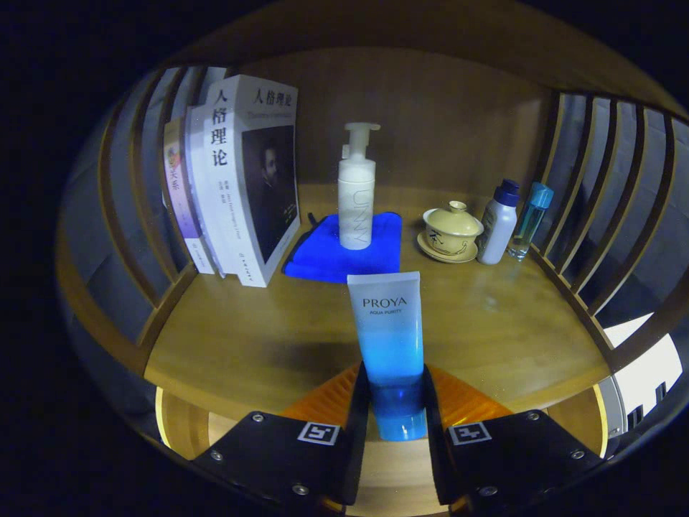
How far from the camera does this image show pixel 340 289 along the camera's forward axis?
264 millimetres

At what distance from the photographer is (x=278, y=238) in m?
0.303

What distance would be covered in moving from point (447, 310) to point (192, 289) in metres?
0.321

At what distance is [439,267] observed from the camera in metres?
0.288

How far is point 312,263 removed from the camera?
27.6cm

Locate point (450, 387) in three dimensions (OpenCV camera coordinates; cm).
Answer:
(5.0, 7.6, 9.4)

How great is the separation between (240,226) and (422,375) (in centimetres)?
21.3

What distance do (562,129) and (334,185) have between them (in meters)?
0.403

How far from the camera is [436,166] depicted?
31.9 centimetres

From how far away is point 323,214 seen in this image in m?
0.390

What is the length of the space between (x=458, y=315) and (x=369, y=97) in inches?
13.77

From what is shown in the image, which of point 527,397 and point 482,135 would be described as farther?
point 482,135

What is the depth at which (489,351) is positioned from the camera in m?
0.175

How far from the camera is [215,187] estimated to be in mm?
190

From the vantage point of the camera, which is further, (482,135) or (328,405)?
(482,135)

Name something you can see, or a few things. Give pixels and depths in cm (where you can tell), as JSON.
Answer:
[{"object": "saucer", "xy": [447, 257], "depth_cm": 28.3}, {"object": "wooden countertop", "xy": [259, 337], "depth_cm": 21.0}, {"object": "white pump bottle", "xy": [357, 193], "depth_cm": 25.2}, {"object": "folded blue cloth", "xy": [331, 254], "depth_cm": 28.2}, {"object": "clear blue-capped bottle", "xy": [530, 220]}]

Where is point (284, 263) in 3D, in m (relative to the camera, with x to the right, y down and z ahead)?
(-0.079, 0.007, 0.301)
